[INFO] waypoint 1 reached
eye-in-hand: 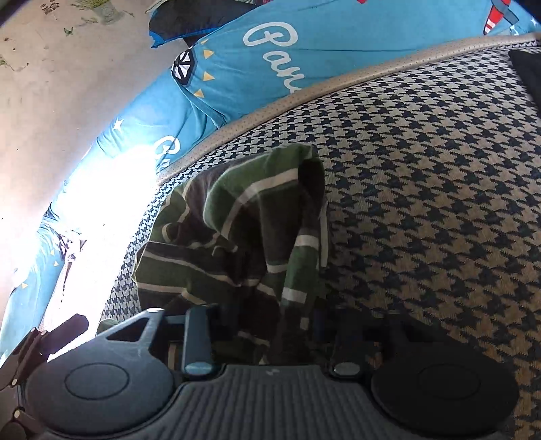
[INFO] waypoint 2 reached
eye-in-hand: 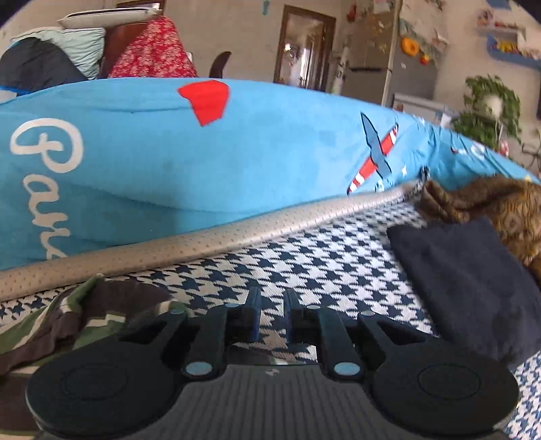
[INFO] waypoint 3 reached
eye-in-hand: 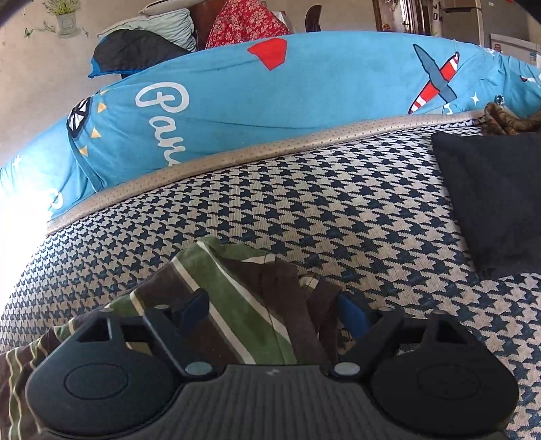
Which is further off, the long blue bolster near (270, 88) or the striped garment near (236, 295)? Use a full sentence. Between the long blue bolster near (270, 88) and the striped garment near (236, 295), the one lying at greater depth is the long blue bolster.
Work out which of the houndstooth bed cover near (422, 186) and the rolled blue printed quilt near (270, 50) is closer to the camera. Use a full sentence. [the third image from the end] Of the two, the houndstooth bed cover near (422, 186) and the rolled blue printed quilt near (270, 50), the one nearest the camera is the houndstooth bed cover.
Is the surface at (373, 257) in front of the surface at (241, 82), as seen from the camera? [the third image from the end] Yes
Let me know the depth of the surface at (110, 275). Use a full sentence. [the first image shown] In camera coordinates, the surface at (110, 275) has a depth of 41.5 centimetres.
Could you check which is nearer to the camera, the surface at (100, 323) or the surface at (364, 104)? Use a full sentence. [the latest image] Of the surface at (100, 323) and the surface at (364, 104), the one in front from the camera's view is the surface at (100, 323).
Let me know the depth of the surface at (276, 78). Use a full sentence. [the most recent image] Relative to the camera, the surface at (276, 78) sits at a depth of 31.8 centimetres.
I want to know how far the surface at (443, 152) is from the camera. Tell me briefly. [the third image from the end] The camera depth at the surface at (443, 152) is 19.3 centimetres.
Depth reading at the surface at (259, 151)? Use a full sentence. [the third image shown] The surface at (259, 151) appears at a camera distance of 34.0 centimetres.
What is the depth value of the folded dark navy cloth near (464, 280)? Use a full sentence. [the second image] The folded dark navy cloth near (464, 280) appears at a camera distance of 21.2 centimetres.
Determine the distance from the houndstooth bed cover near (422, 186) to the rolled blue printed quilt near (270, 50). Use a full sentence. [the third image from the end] The Euclidean distance from the houndstooth bed cover near (422, 186) to the rolled blue printed quilt near (270, 50) measures 31.7 centimetres.
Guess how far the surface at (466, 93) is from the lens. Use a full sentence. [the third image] The z-distance from the camera to the surface at (466, 93) is 33.5 centimetres.
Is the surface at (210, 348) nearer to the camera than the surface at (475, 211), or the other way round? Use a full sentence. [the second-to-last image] From the camera's viewpoint, the closer of the surface at (475, 211) and the surface at (210, 348) is the surface at (210, 348).
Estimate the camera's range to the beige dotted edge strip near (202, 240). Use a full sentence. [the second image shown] Measured from the camera, the beige dotted edge strip near (202, 240) is 24.4 centimetres away.
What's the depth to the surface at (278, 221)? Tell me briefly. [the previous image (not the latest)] The surface at (278, 221) is at a depth of 29.1 centimetres.
